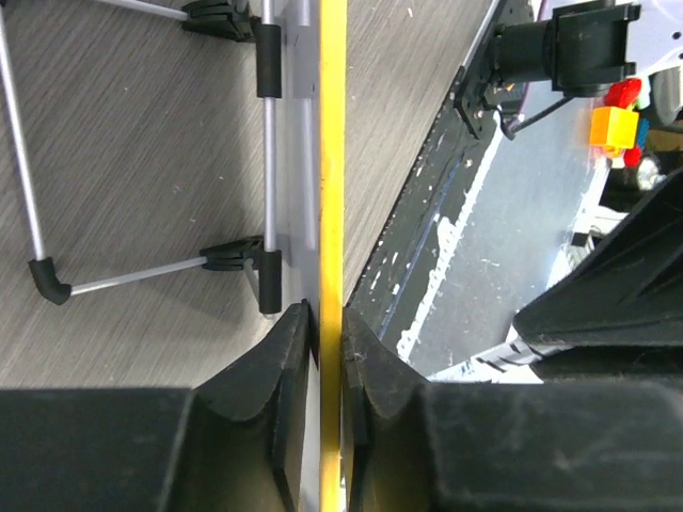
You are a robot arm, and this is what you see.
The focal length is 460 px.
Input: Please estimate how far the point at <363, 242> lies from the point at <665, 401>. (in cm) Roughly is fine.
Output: 39 centimeters
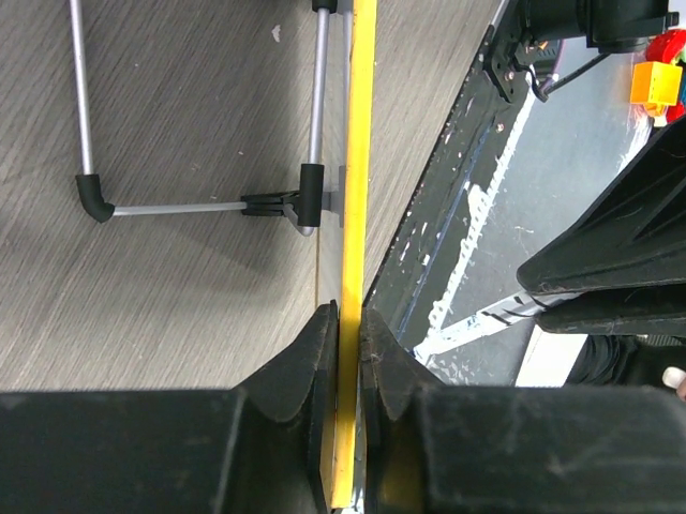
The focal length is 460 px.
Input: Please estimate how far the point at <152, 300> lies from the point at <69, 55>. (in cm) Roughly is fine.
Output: 14 centimeters
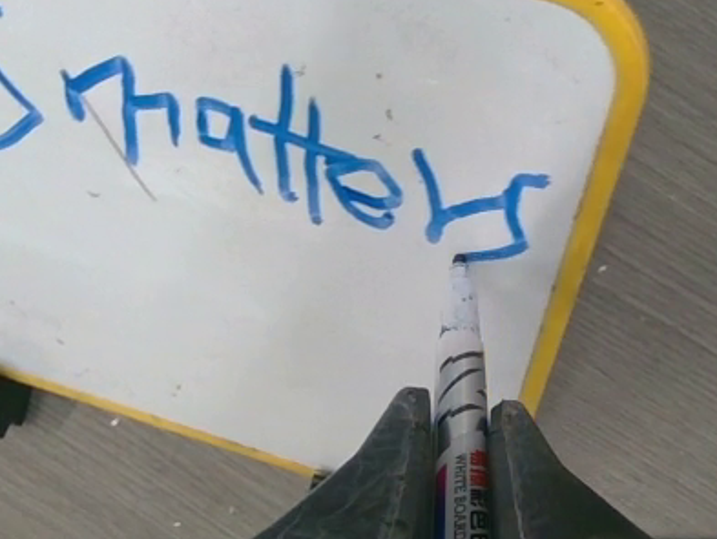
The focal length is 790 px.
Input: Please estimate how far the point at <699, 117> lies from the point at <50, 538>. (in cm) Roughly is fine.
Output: 32 centimeters
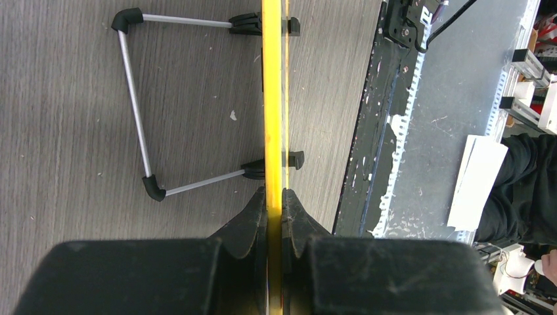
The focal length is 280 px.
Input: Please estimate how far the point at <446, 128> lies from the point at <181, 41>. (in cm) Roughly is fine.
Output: 52 centimeters
